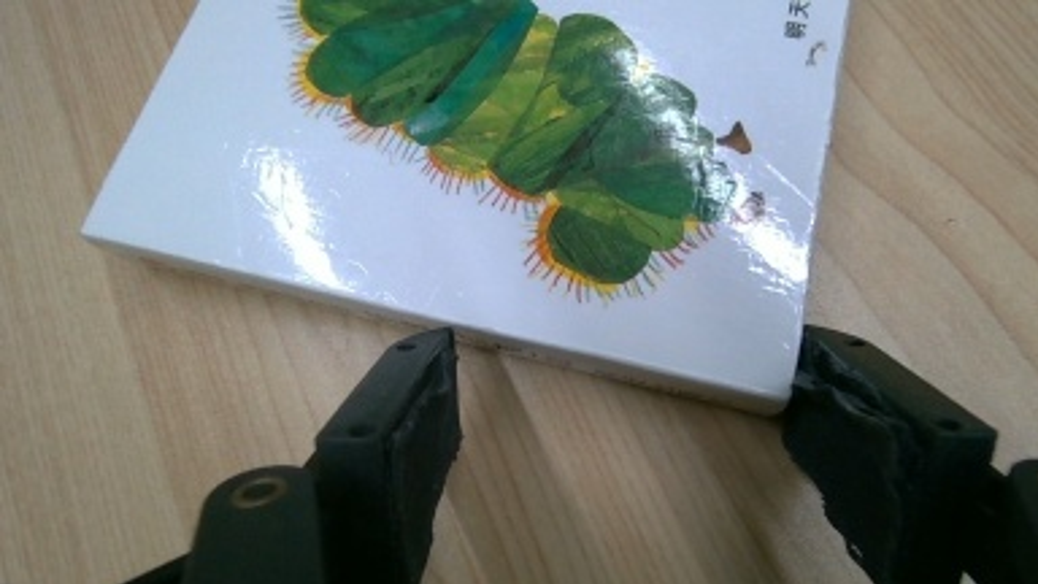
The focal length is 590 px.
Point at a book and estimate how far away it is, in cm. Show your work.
Position in the image: (514, 168)
Edges: (145, 110), (814, 208)
Size in the image = sqrt((814 - 145)^2 + (208 - 110)^2) = 676 px
True size ≈ 11.3 cm
Distance = focal length * true size / size in the image = 590 * 11.3 / 676 = 9.9 cm
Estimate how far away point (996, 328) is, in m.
0.110
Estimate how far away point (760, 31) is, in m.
0.098
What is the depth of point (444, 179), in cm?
9.2
